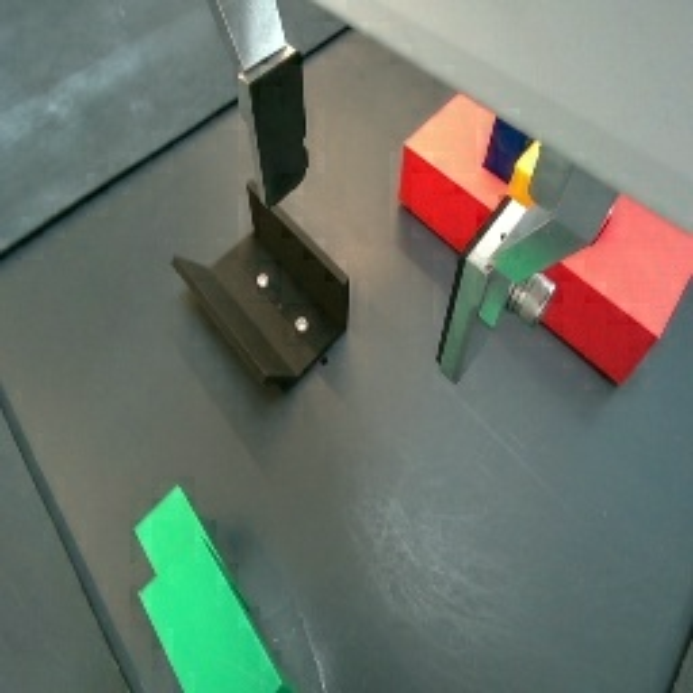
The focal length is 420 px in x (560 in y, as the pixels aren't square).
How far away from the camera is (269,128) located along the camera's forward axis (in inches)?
6.00

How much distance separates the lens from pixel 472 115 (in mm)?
402

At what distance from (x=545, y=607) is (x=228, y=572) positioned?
0.666ft

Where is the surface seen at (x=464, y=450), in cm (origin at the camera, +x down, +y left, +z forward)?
(5.8, -9.3, 31.4)

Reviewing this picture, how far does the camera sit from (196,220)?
0.42 metres

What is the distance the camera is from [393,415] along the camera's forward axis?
0.33 m

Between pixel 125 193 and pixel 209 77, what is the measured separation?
0.470 ft

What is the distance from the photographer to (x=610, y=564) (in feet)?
0.91

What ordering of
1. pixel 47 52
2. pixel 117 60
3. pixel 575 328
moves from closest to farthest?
pixel 575 328 → pixel 47 52 → pixel 117 60

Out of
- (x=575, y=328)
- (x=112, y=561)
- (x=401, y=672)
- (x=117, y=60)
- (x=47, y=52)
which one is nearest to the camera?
(x=401, y=672)

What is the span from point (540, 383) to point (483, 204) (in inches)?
4.70

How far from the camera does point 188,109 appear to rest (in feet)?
1.56

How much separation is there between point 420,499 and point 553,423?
0.380ft

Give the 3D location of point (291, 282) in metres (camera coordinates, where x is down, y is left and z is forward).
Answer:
(-0.042, 0.042, 0.374)

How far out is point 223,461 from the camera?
0.31 meters

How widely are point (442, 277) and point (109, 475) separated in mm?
298

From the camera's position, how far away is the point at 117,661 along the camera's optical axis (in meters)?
0.26

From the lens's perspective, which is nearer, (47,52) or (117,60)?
(47,52)

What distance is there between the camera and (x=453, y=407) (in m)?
0.33

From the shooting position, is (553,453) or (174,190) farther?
(174,190)

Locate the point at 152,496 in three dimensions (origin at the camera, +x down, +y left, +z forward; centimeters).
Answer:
(8.1, 13.2, 29.9)

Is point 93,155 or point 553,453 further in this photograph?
point 93,155

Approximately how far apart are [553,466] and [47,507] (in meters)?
0.36
